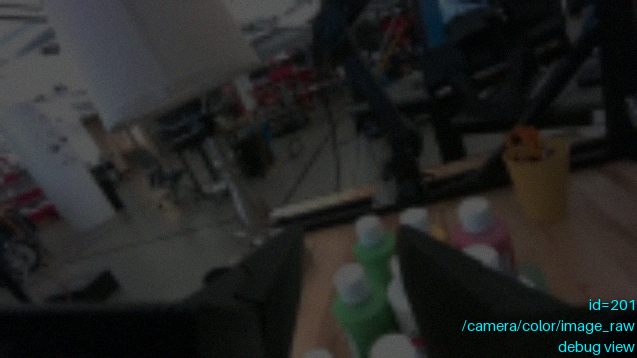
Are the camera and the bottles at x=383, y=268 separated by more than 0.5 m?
no
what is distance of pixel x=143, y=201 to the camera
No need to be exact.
I'd say 5.6 m.
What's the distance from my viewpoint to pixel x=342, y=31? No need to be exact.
Close to 0.6 m.
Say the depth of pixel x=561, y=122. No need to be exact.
Roughly 0.7 m.
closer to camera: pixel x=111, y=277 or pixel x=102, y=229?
Pixel x=111, y=277 sits closer.
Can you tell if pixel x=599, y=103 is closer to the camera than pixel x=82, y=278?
yes
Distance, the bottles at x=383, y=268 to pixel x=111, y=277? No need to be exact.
The distance is about 3.5 m.
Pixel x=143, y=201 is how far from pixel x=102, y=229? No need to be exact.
Roughly 0.8 m.
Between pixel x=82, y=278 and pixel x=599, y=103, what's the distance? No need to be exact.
It comes to 3.8 m.
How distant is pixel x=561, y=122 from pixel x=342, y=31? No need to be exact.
Straight line: 0.5 m.
